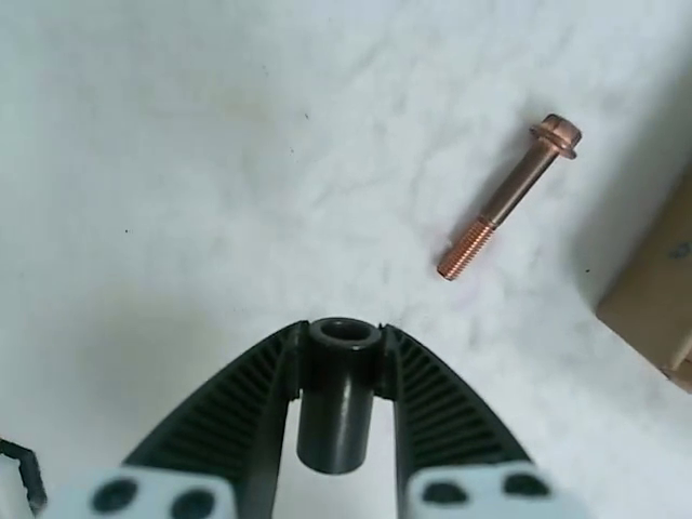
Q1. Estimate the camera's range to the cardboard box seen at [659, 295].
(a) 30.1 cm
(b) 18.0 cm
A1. b

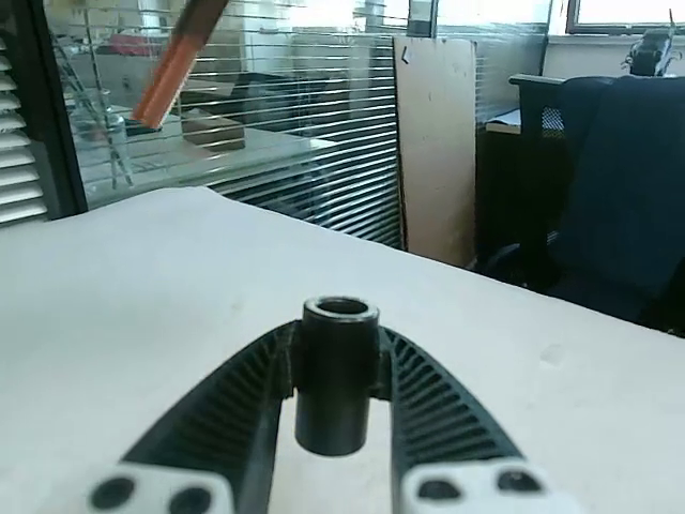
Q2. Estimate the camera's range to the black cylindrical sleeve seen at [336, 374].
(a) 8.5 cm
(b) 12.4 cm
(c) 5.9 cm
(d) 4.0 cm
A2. b

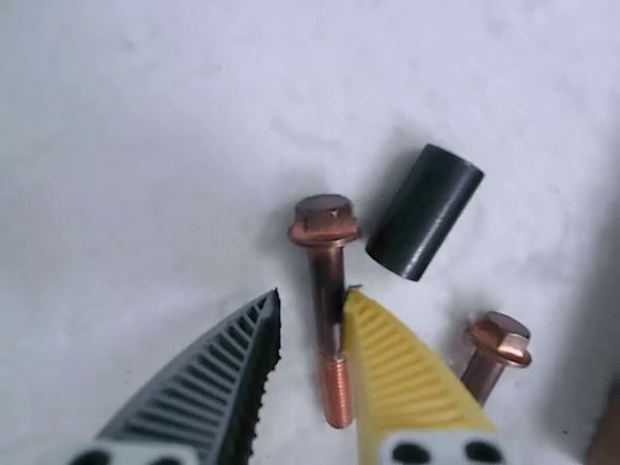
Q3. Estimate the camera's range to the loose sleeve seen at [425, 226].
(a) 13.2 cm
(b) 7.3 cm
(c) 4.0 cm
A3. a

